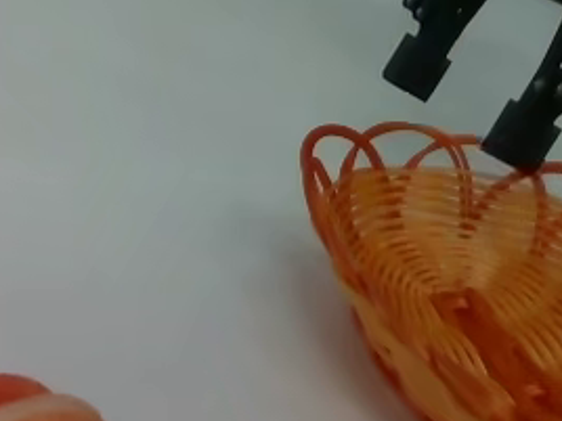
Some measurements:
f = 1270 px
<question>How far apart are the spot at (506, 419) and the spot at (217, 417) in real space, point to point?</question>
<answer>8.0cm</answer>
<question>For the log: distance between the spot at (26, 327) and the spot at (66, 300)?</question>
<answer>1.8cm</answer>
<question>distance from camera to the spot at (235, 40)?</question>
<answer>58.6cm</answer>
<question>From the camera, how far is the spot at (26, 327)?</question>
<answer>37.2cm</answer>
